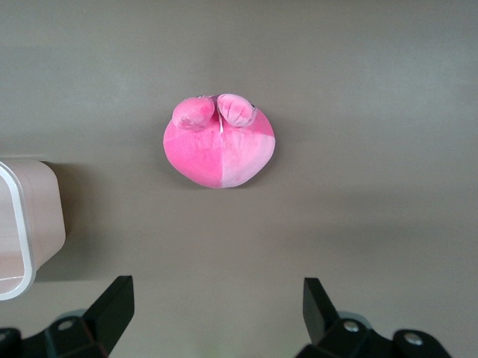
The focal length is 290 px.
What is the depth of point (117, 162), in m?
0.57
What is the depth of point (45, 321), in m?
0.63
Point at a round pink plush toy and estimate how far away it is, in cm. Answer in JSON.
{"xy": [219, 141], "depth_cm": 41.6}
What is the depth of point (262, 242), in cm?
60.2
